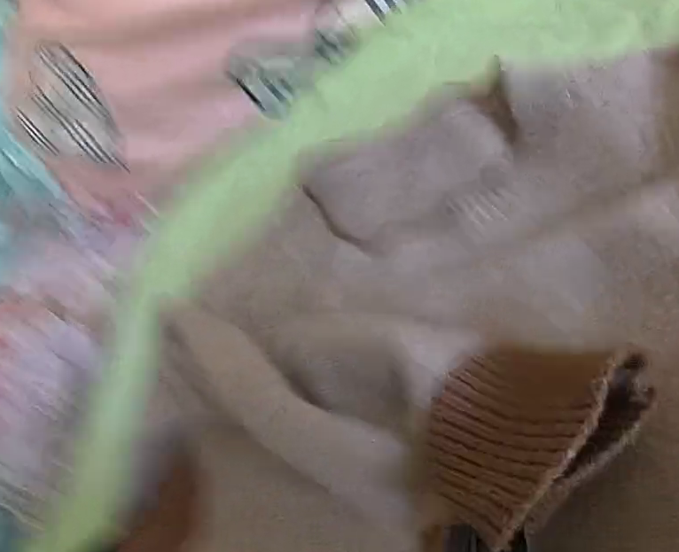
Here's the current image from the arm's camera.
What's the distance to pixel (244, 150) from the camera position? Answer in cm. Approximately 54.1 cm.
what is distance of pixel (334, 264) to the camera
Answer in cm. Approximately 30.2 cm.
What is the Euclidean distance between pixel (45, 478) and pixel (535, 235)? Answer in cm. Approximately 63.3 cm.
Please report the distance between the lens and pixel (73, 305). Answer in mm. Approximately 658 mm.
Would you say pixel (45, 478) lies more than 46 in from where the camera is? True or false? False.
